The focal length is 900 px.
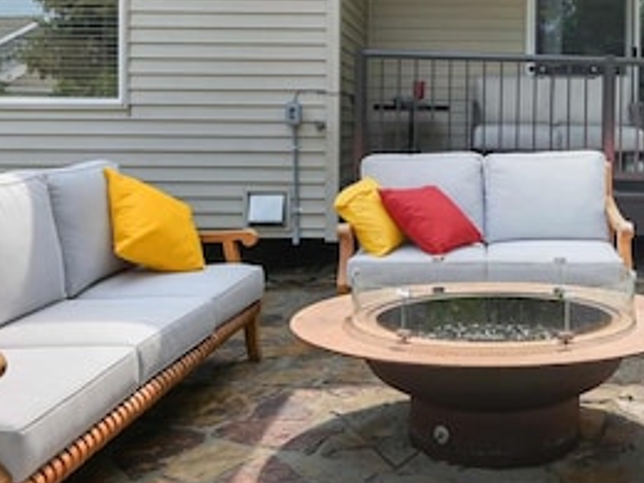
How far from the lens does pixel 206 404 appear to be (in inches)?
158

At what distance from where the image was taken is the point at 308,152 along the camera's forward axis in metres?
6.19

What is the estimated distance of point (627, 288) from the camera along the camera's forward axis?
11.0 ft

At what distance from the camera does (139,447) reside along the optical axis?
359cm

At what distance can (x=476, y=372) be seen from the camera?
2.79 meters

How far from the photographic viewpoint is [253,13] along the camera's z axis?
20.1 ft

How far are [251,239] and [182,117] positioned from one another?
199 centimetres

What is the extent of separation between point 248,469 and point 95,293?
1.15 meters

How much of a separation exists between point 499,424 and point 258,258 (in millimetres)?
3987

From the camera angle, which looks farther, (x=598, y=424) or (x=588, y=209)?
(x=588, y=209)

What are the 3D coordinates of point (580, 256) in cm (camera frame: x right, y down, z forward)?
(135, 9, 461)

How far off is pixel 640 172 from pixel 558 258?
6.82 feet

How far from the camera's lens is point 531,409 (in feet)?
10.0

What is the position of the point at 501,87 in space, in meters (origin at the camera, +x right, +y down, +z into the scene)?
(1.42, -1.22, 6.98)

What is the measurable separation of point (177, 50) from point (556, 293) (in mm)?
3633

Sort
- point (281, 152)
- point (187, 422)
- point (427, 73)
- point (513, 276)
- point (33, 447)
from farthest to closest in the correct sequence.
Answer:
point (427, 73) > point (281, 152) > point (513, 276) > point (187, 422) > point (33, 447)

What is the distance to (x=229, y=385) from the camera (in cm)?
426

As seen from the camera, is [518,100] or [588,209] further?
[518,100]

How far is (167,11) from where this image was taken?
6.20 metres

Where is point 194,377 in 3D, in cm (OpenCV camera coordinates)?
(-55, 60, 444)

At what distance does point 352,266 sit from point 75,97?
2.72m

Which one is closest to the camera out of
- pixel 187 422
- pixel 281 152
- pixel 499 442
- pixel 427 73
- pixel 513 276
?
pixel 499 442

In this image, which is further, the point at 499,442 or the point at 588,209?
the point at 588,209
